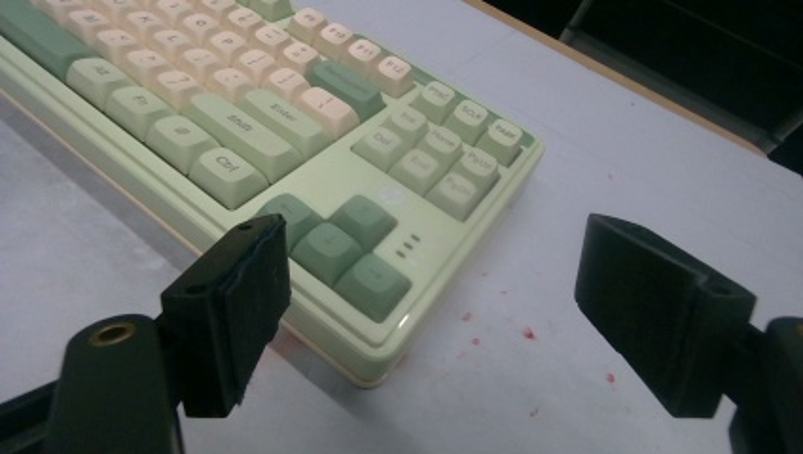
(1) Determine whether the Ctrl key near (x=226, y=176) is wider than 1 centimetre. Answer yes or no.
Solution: yes
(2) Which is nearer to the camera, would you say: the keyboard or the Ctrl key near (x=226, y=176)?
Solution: the Ctrl key
